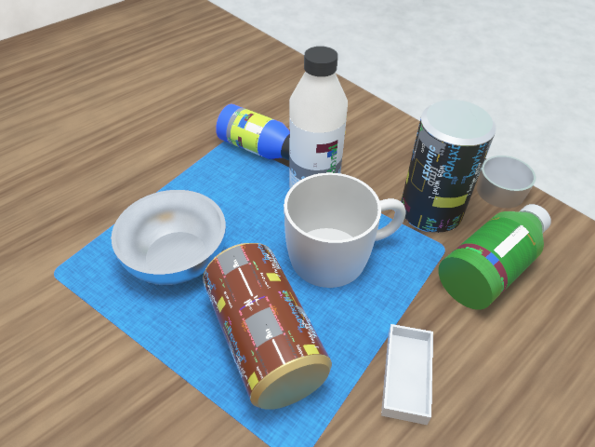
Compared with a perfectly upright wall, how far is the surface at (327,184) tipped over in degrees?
0°
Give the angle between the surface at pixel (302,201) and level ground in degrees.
88°
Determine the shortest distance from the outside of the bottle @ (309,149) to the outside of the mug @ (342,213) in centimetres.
3 centimeters
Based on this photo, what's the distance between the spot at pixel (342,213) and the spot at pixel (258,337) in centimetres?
18 centimeters
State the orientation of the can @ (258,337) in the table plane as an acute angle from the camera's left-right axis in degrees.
65°
